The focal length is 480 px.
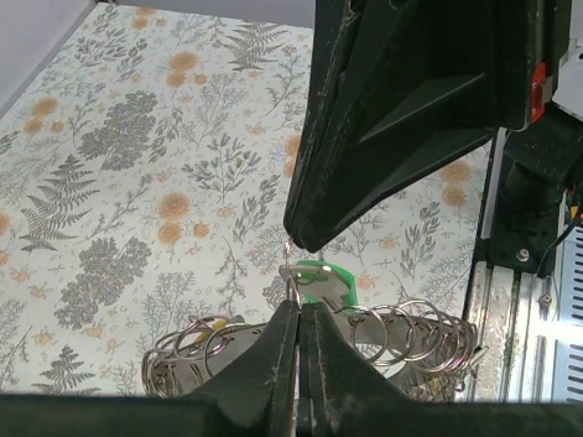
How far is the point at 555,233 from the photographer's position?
1.734 ft

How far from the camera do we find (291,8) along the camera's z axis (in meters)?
0.829

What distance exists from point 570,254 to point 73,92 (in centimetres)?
73.2

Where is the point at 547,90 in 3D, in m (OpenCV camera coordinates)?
(0.085, -0.042, 0.159)

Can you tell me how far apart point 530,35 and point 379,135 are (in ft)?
0.170

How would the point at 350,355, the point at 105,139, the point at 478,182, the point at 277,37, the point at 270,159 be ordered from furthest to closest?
the point at 277,37 → the point at 105,139 → the point at 270,159 → the point at 478,182 → the point at 350,355

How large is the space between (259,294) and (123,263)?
0.174 metres

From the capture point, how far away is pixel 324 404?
6.9 centimetres

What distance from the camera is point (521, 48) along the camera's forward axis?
5.67 inches

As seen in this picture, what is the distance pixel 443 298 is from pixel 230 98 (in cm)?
42.1

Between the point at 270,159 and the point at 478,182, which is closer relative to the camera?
the point at 478,182

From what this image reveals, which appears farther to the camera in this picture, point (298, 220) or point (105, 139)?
point (105, 139)

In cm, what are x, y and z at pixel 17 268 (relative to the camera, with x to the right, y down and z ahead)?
(-33.4, 6.1, 59.2)

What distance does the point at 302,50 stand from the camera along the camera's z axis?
0.766m

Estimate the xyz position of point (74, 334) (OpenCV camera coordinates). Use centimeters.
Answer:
(-24.1, 13.0, 53.3)

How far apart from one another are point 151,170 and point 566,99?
0.494 metres

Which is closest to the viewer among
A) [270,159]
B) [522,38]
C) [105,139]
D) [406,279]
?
[522,38]

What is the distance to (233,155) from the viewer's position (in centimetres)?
65.8

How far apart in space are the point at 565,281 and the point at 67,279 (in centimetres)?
56.7

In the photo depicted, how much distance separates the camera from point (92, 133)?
71.1 centimetres

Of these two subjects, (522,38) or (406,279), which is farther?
(406,279)

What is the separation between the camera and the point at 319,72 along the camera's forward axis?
0.495 ft

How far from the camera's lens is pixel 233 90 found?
73.0 cm
